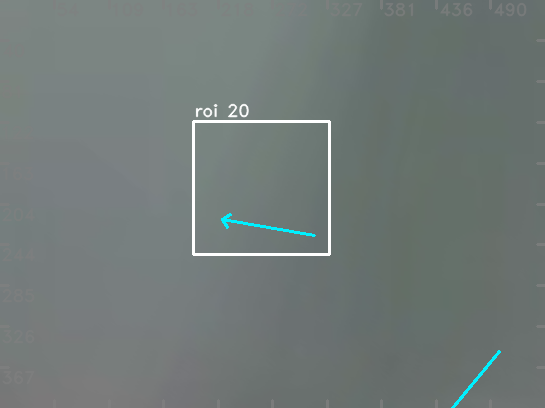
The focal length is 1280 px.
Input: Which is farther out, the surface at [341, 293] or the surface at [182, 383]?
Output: The surface at [341, 293].
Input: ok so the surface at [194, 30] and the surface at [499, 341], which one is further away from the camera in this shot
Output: The surface at [499, 341].
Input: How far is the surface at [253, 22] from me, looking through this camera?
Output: 44.9 cm.
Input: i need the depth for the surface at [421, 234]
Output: 60.6 cm.
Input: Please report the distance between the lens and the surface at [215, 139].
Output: 44.1 cm.
